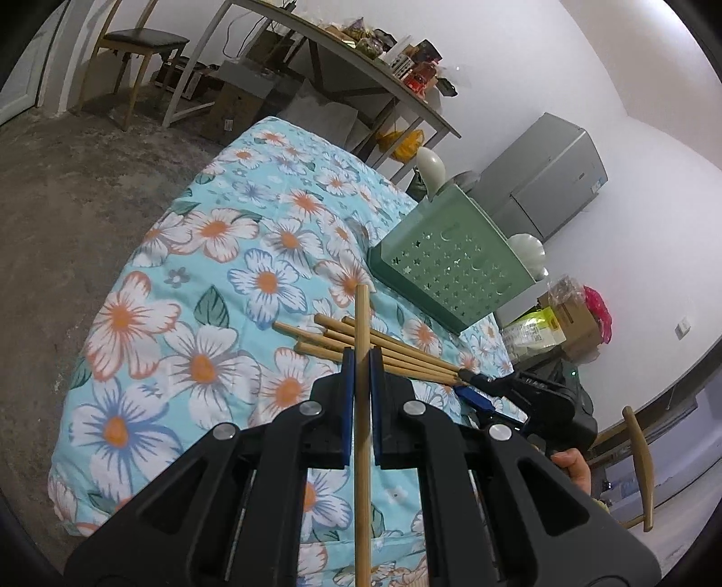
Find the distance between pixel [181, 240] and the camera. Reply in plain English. The camera is separated from pixel [181, 240] by 18 centimetres.
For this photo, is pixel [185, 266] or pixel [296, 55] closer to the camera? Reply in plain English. Looking at pixel [185, 266] and pixel [296, 55], the camera sits closer to pixel [185, 266].
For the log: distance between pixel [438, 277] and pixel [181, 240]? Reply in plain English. Pixel [181, 240] lies at a distance from pixel [438, 277] of about 28 centimetres.
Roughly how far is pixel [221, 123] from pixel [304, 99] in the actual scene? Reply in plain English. The direct distance between pixel [221, 123] and pixel [304, 99] works out to 43 centimetres.
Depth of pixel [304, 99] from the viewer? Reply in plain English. Judging by eye, pixel [304, 99] is 115 centimetres from the camera.
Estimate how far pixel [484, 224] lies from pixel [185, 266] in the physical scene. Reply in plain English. The distance of pixel [185, 266] from pixel [484, 224] is about 28 centimetres.
